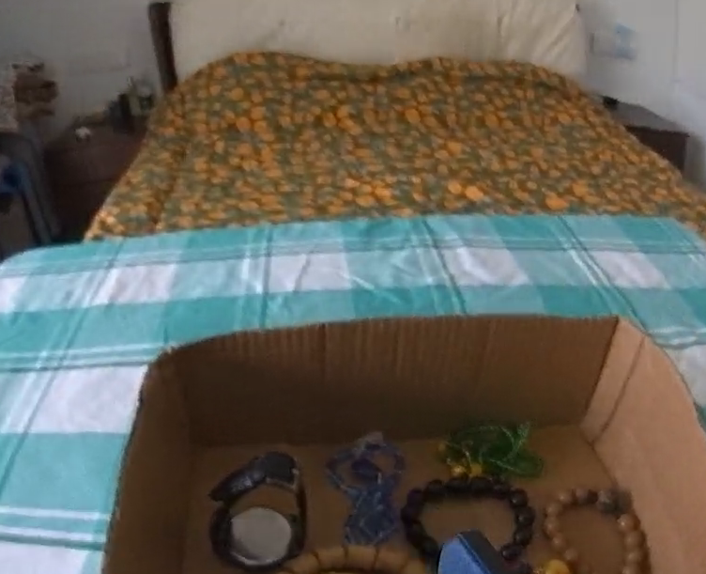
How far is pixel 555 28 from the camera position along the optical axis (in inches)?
83.50

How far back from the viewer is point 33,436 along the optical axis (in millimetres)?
361

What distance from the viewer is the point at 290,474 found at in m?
0.260

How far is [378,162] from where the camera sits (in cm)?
161.9

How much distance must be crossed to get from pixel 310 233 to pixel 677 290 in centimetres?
40.4

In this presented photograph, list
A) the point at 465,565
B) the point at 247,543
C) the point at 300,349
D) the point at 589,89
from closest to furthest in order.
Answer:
the point at 465,565
the point at 247,543
the point at 300,349
the point at 589,89

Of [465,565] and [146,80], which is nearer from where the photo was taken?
[465,565]

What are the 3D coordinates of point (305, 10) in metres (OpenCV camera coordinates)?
(-0.117, -1.027, 1.994)

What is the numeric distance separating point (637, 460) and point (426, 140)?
5.077ft

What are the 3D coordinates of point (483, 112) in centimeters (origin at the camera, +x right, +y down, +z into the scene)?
(47.7, -60.4, 193.3)

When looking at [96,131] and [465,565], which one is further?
[96,131]

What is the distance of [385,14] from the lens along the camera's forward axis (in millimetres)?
2022

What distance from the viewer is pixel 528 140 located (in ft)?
5.957

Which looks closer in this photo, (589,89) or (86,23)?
(86,23)

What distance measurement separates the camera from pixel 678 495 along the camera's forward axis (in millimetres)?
273

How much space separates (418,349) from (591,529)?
152 millimetres

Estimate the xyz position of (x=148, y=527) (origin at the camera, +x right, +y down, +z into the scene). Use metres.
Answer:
(-0.095, 0.116, 0.250)

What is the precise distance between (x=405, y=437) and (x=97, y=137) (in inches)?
83.67

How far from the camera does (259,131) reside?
1.795m

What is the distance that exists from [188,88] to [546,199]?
1.264 meters

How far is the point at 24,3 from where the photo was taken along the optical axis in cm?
193.5

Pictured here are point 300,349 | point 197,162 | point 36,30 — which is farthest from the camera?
point 36,30

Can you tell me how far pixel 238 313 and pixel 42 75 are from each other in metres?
2.208
